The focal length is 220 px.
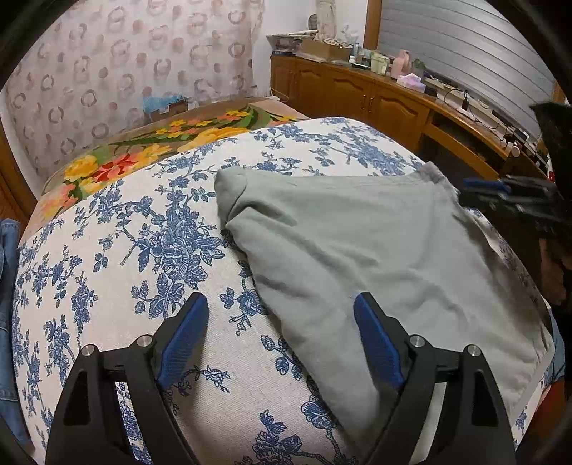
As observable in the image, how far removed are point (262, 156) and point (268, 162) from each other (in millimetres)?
13

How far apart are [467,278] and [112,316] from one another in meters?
0.254

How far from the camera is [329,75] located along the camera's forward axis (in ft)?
3.808

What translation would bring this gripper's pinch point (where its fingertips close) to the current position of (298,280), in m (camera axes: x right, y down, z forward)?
(0.009, -0.015, -0.024)

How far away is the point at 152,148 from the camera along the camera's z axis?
0.750 metres

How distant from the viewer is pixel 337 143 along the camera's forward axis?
24.0 cm

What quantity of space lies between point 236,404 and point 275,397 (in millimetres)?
20

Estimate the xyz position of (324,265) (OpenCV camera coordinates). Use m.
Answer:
(0.024, 0.013, 0.117)

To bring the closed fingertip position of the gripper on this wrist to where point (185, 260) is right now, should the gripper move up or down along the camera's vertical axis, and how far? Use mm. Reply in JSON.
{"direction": "up", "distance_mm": 22}

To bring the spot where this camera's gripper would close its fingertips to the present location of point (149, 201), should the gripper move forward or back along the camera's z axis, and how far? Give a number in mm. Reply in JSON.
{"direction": "forward", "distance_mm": 37}

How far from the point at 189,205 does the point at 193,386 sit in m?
0.131

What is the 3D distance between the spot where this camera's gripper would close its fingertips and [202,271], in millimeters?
51

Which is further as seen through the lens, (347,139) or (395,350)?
(347,139)

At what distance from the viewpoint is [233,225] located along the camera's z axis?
12.7 centimetres

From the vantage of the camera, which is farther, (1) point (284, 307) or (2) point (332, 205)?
(2) point (332, 205)

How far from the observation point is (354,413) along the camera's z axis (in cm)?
7.5

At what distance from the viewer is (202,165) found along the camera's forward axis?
0.198 metres

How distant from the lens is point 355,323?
100 mm

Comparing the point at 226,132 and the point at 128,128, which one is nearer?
the point at 226,132

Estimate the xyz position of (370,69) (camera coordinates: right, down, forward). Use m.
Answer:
(0.637, -1.204, 1.114)

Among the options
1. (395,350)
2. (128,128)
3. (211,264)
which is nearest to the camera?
(395,350)

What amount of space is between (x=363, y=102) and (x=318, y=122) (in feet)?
3.747

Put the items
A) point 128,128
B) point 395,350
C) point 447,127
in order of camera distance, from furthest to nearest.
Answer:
point 128,128
point 447,127
point 395,350

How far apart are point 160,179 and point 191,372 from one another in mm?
172

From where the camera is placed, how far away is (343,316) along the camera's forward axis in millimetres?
99

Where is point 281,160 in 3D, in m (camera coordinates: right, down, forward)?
(0.001, -0.078, 0.206)

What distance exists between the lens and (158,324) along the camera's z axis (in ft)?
0.353
